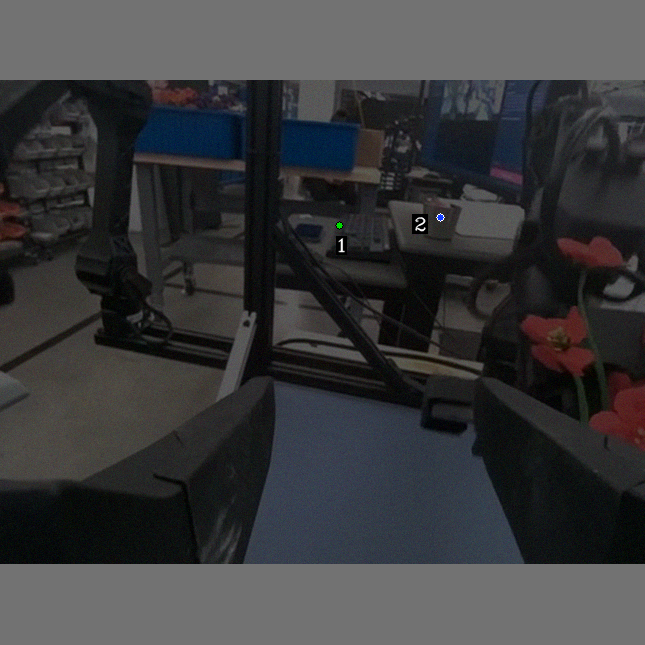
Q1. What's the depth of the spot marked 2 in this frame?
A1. 95.5cm

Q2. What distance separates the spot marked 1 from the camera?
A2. 125.7cm

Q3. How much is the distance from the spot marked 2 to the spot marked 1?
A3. 37.2cm

